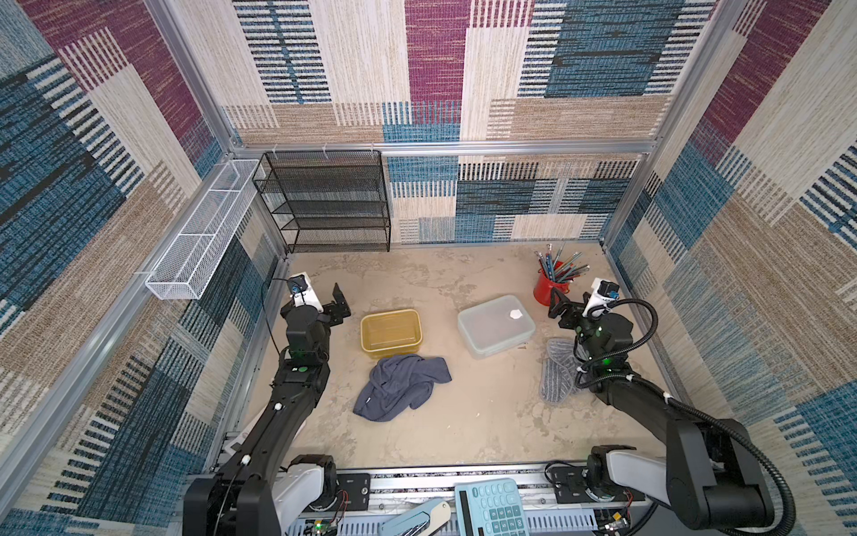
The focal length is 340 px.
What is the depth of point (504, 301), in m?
0.999
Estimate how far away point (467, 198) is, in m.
1.127
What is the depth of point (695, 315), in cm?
85.9
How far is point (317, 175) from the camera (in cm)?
104.5
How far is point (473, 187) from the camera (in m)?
1.097
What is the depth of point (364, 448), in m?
0.811
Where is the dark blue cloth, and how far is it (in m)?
(393, 383), 0.861 m
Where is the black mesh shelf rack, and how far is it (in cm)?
(315, 200), 111.3 cm
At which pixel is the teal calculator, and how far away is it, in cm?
(481, 504), 71.5 cm
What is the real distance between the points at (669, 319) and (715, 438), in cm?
57.5
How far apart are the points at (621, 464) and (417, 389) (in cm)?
46.4
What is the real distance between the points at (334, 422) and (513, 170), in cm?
87.9
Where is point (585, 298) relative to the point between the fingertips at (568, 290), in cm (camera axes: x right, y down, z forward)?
4.5, 2.0, 0.6
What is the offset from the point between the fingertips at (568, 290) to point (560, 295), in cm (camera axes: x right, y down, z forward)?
-4.6, 0.9, -6.9
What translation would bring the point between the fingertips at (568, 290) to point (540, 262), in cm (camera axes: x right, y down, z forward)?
-3.0, -7.7, 12.9
